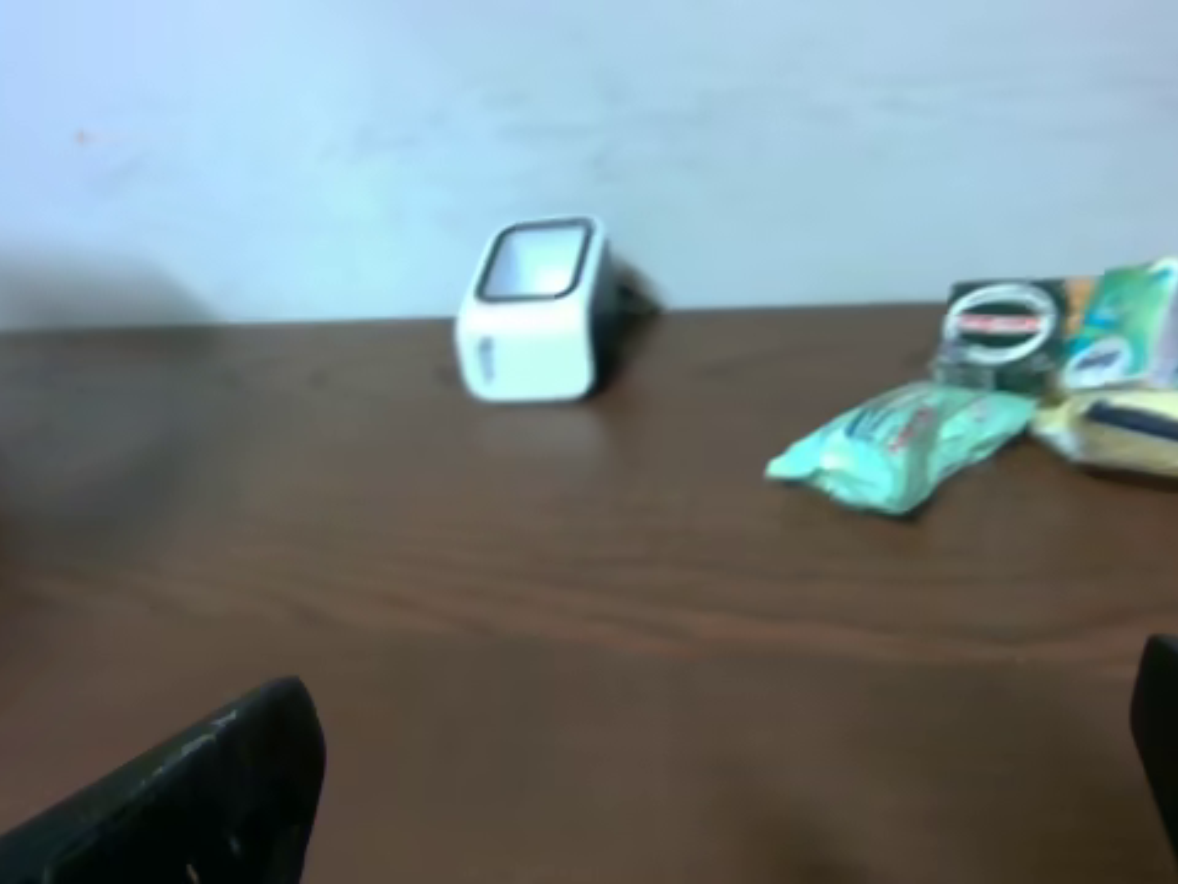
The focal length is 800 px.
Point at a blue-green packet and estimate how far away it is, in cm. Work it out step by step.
Location: (877, 457)
Opposite edges: (875, 399), (931, 491)
Span in the image = √((931 - 875)² + (491 - 399)²) = 108 px
Actual span ≈ 5.2 cm
Depth = focal length × actual span / span in the image = 800 × 5.2 / 108 = 38.5 cm
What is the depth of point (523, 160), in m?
0.59
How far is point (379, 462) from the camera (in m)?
0.48
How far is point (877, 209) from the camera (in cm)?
55.8
